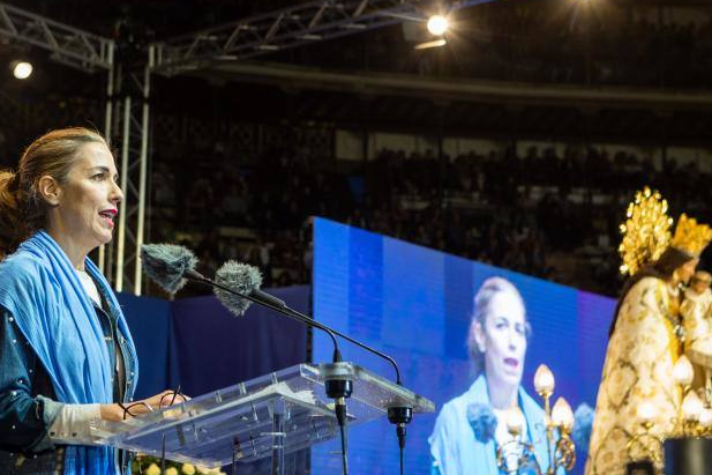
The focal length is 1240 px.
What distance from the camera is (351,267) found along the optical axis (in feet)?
26.2

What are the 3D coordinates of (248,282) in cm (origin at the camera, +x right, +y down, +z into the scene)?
(-25, 11, 293)

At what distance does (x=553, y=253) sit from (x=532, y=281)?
821cm

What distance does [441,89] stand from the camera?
17841 millimetres

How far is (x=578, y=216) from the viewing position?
17916 mm

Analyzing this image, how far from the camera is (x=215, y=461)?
2.98m

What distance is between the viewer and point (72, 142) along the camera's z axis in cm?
297

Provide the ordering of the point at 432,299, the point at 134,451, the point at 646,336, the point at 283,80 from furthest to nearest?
the point at 283,80, the point at 432,299, the point at 646,336, the point at 134,451

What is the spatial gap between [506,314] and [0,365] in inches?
266

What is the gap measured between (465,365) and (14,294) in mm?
6305

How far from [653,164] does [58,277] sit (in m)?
17.7

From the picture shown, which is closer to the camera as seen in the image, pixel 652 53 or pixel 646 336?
pixel 646 336

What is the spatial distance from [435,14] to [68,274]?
8422mm

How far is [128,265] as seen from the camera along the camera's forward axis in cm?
1153

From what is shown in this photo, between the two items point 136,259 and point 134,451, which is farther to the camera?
point 136,259

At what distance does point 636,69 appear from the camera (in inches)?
737

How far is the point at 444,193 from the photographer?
1797cm

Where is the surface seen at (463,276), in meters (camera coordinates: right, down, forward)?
(0.76, 0.28, 8.89)

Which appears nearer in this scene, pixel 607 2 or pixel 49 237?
pixel 49 237

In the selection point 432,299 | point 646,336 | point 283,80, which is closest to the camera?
point 646,336

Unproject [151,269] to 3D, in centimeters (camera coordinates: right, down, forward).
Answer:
(-47, 8, 288)

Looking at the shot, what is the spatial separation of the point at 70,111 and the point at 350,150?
4.45 m

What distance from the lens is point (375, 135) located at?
19.5 meters
